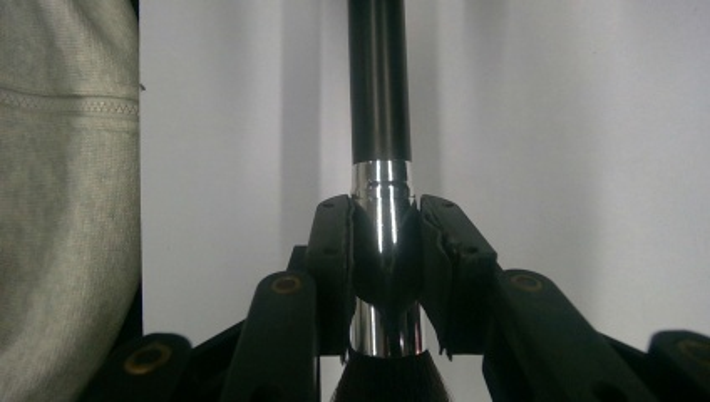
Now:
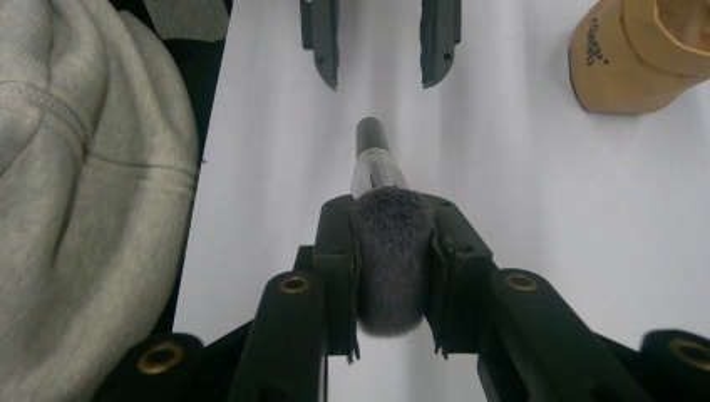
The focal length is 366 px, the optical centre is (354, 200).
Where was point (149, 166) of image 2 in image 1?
[80, 97]
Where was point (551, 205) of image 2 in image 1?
[643, 115]
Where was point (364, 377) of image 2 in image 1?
hidden
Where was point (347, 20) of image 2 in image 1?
out of view
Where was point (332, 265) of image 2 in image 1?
on the gripper
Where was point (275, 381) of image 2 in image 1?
on the gripper
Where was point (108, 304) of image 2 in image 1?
[68, 275]
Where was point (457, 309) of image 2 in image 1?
on the gripper
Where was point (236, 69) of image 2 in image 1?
out of view
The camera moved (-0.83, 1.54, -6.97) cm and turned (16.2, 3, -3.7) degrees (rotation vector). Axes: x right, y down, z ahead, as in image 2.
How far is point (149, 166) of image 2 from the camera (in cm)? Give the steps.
Match in image 1: (80, 97)
Lens distortion: small
Without the rotation = (80, 97) rotated by (-16.2, -3, 3.7) degrees = (66, 183)
Disparity in x = 66 - 149 = -83 px
Pixels from centre = 66 - 354 = -288 px
Depth = (focal length * move right - pixels from centre * move ahead) / disparity = (366 * (-0.83) - (-288) * (-6.97)) / (-83) = (-303.78 - 2007.36) / (-83) = -2311.14 / (-83) = 27.8 cm
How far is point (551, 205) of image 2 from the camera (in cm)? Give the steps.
Match in image 1: (643, 115)
Lens distortion: small
Without the rotation = (643, 115) rotated by (-16.2, -3, 3.7) degrees = (610, 238)
Disparity in x = 610 - 551 = 59 px
Pixels from centre = 610 - 354 = 256 px
Depth = (focal length * move right - pixels from centre * move ahead) / disparity = (366 * (-0.83) - 256 * (-6.97)) / 59 = (-303.78 - (-1784.32)) / 59 = 1480.54 / 59 = 25.1 cm
